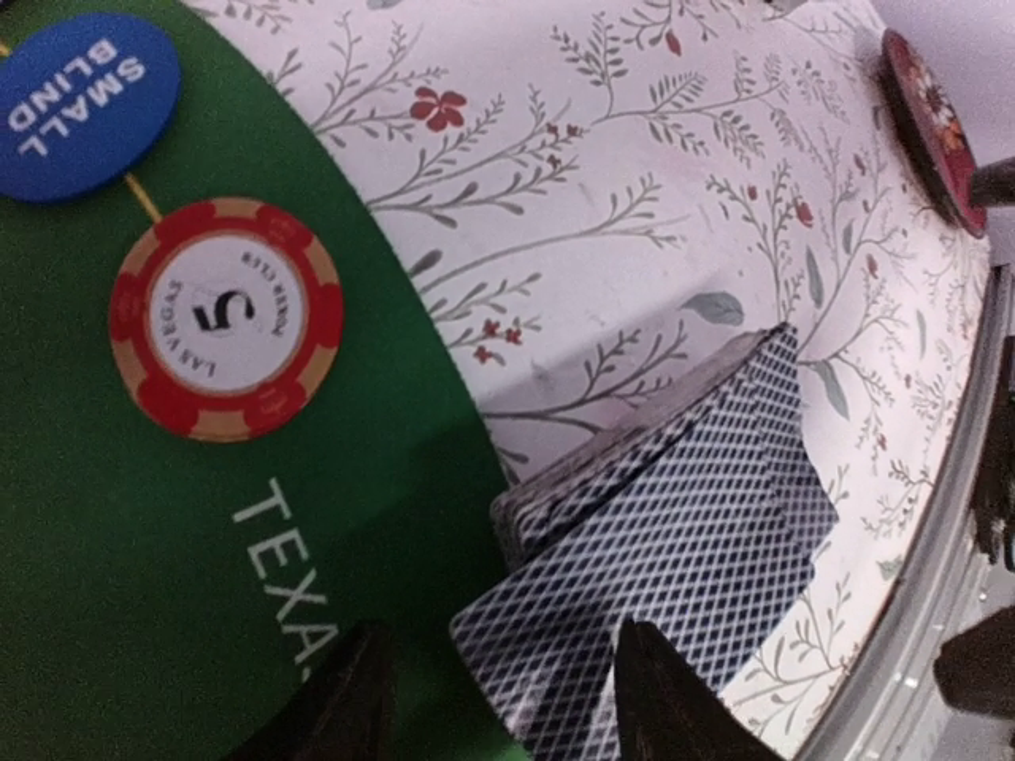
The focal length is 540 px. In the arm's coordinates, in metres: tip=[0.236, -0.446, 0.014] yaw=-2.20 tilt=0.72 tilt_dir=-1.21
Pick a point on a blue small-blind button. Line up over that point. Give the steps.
Blue small-blind button: pixel (81, 105)
Going straight down, the gripper lands at: (505, 646)
Gap right in the picture ≈ -0.091 m
Gap up in the picture ≈ 0.102 m
Picture right, in the arm's axes = (cos(yaw), sin(yaw)) = (cos(-2.20), sin(-2.20)) = (-0.589, -0.808)
Picture up, in the arm's axes = (-sin(yaw), cos(yaw)) = (0.808, -0.589)
Move = gap right × picture right + gap up × picture up = -0.091 × (-0.589, -0.808) + 0.102 × (0.808, -0.589) = (0.136, 0.013) m
New position = tip + move = (0.236, -0.446) + (0.136, 0.013) = (0.372, -0.433) m
Distance to move = √(0.136² + 0.013²) = 0.137 m
Lined up before moving (within 0.02 m)? 0.137 ≥ 0.02, so no
